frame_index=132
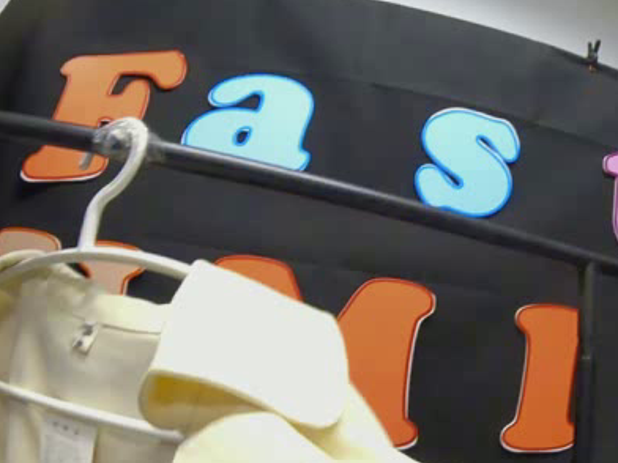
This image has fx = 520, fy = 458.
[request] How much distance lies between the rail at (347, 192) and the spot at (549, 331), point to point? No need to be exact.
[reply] About 71 centimeters
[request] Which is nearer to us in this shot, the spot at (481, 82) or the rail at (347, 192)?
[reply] The rail at (347, 192)
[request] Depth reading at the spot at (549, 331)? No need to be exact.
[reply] About 88 centimeters
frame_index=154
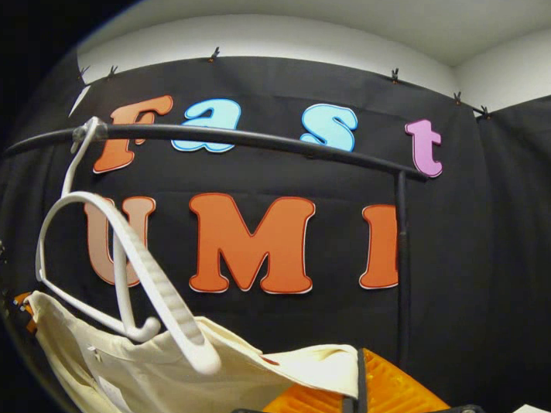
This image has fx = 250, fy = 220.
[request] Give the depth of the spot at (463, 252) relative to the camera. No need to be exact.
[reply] About 79 centimeters
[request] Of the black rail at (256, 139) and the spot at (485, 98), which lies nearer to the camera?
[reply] The black rail at (256, 139)
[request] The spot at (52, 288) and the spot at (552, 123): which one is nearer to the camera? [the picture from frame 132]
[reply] The spot at (52, 288)
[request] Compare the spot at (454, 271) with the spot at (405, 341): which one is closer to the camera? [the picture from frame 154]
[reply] The spot at (405, 341)
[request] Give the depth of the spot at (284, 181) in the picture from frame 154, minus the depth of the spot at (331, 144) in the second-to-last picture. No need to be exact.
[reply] -14 centimeters
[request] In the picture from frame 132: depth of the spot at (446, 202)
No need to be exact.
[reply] About 93 centimeters
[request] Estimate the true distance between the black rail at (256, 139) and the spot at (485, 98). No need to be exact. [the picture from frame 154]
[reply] About 227 centimeters
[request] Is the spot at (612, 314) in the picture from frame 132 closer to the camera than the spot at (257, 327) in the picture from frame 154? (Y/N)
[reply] N
